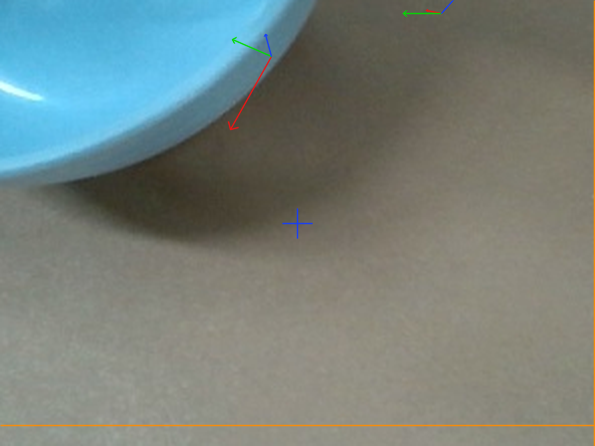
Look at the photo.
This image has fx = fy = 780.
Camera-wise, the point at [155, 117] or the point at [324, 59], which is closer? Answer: point at [155, 117]
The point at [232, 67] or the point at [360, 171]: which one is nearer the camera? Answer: point at [232, 67]
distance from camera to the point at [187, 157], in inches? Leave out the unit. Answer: 7.2
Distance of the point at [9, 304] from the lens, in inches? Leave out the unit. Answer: 7.0
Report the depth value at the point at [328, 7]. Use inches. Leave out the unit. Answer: 7.4
